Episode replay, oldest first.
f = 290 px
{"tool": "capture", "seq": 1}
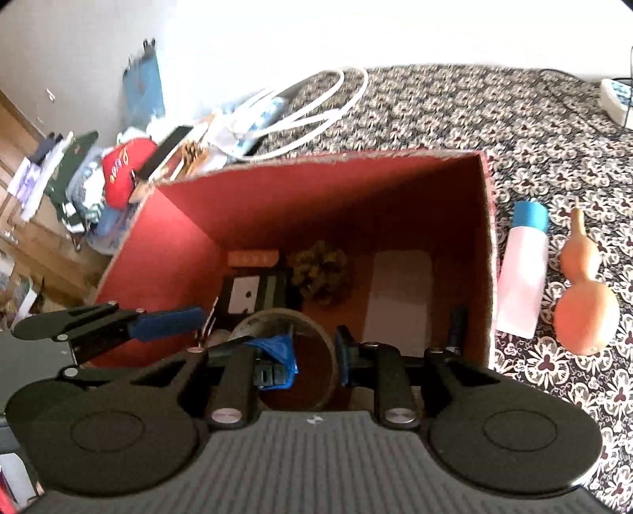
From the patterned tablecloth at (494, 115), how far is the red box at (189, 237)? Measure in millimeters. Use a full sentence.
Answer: Between the patterned tablecloth at (494, 115) and the red box at (189, 237), the distance is 397 mm.
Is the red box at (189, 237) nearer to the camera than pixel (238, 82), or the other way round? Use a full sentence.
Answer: Of pixel (238, 82) and the red box at (189, 237), nearest the camera position is the red box at (189, 237).
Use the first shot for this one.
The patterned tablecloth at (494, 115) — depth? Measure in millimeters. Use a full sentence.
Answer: The patterned tablecloth at (494, 115) sits 298 mm from the camera.
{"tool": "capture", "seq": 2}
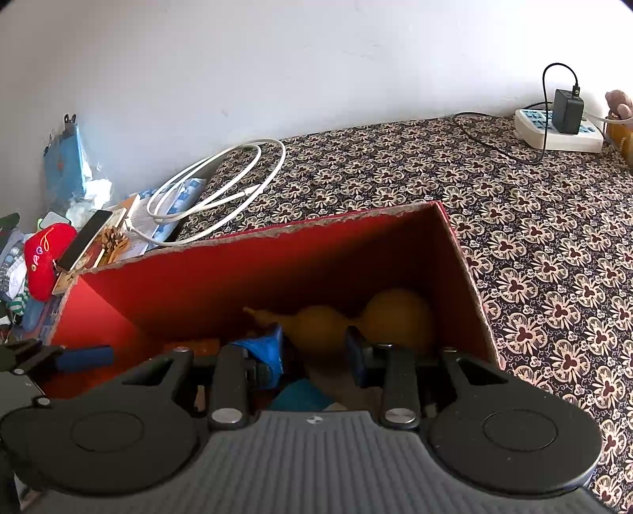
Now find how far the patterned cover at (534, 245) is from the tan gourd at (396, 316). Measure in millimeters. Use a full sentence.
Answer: The distance from the tan gourd at (396, 316) to the patterned cover at (534, 245) is 196 mm.
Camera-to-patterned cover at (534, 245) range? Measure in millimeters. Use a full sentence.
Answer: The camera is separated from the patterned cover at (534, 245) by 244 mm.
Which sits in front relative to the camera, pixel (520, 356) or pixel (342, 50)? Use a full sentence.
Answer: Weighing pixel (520, 356) against pixel (342, 50) for camera distance, the nearer is pixel (520, 356).
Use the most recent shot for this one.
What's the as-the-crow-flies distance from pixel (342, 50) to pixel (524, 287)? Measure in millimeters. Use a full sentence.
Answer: Between pixel (342, 50) and pixel (524, 287), the distance is 451 mm.
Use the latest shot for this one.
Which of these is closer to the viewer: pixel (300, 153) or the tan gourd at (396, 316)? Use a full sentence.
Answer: Between pixel (300, 153) and the tan gourd at (396, 316), the one more in the foreground is the tan gourd at (396, 316).
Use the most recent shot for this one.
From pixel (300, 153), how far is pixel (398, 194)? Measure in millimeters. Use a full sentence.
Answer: distance from pixel (300, 153) to pixel (398, 194) is roughly 203 mm
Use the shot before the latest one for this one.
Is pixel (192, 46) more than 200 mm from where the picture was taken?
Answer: yes
